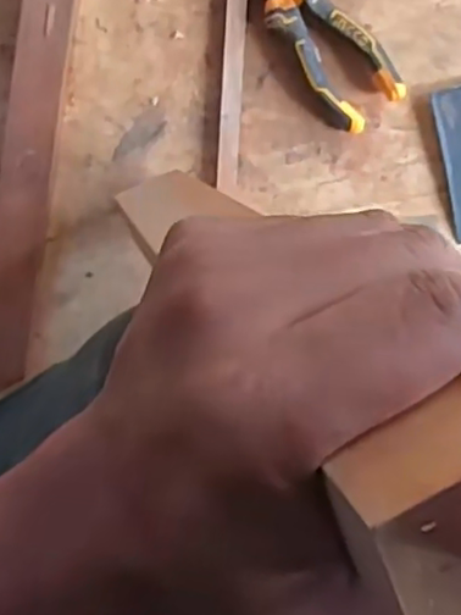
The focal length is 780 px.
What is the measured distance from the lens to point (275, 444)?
0.142 m

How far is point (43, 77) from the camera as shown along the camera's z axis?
19.65 inches

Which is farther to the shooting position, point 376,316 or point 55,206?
point 55,206

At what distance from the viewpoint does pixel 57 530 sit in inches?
8.28

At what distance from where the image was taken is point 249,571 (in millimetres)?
161

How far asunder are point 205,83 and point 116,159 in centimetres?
8.1

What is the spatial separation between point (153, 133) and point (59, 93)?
6.8 cm

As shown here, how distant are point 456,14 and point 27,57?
0.983ft

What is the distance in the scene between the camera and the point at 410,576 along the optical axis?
0.421 feet

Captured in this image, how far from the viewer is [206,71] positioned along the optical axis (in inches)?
20.72

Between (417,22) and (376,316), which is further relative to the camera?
(417,22)

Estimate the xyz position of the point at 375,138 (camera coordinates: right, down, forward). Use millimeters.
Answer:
(103, -120, 543)

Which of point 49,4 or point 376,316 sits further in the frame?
point 49,4

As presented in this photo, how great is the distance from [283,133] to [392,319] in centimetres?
41.4

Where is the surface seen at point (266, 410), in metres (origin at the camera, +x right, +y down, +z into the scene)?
(0.006, 0.018, 0.140)

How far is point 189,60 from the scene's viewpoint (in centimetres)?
52.5

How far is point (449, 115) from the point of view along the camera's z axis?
535 mm

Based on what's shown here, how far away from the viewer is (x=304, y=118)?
1.772 ft

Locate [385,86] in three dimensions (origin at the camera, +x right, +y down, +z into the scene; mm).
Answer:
(107, -153, 524)

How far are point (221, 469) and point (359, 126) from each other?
0.420m

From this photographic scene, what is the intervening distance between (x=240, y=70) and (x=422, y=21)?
0.442 ft
